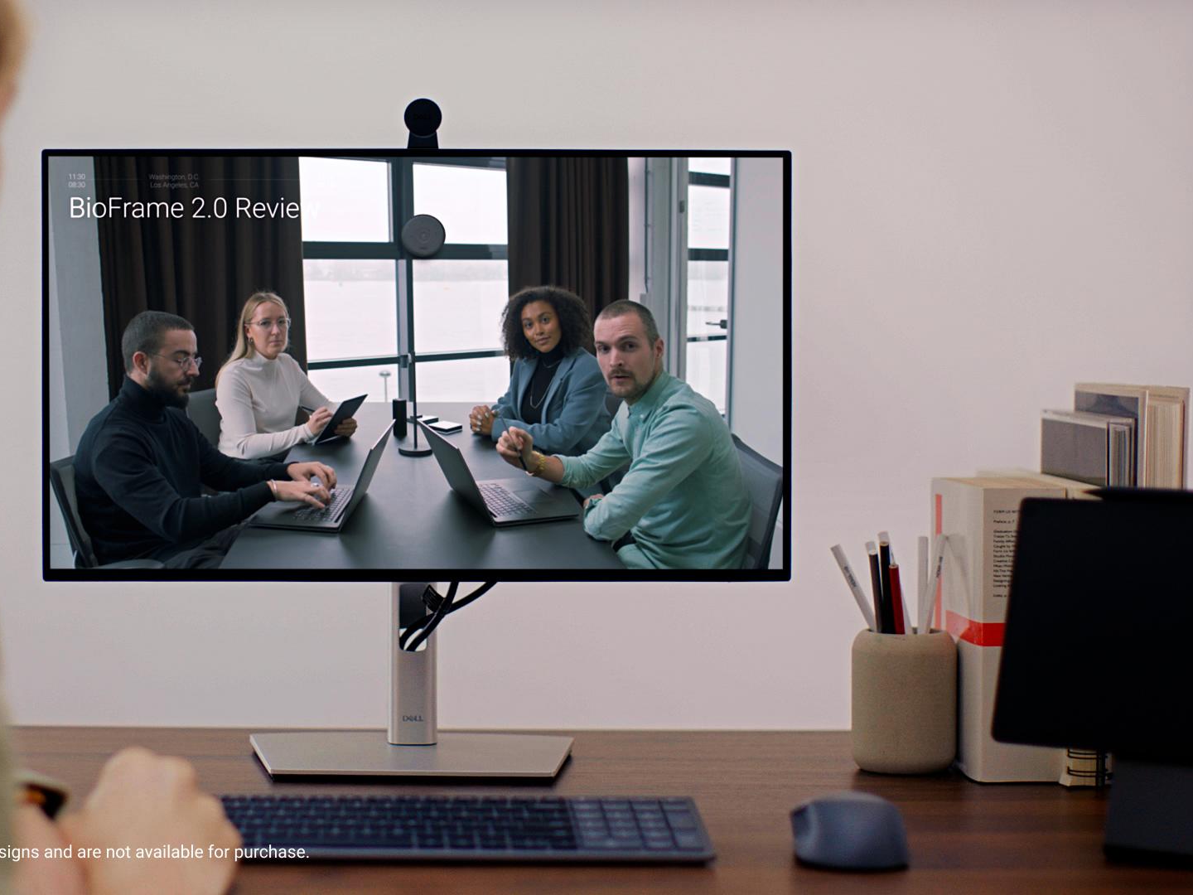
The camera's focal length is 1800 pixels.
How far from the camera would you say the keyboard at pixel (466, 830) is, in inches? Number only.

50.3

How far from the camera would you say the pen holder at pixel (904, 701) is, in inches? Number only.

56.6

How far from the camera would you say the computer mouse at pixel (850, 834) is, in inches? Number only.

49.3

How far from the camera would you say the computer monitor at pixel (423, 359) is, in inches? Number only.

56.9

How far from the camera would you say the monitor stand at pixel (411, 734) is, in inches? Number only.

58.5

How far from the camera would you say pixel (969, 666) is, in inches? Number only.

56.4

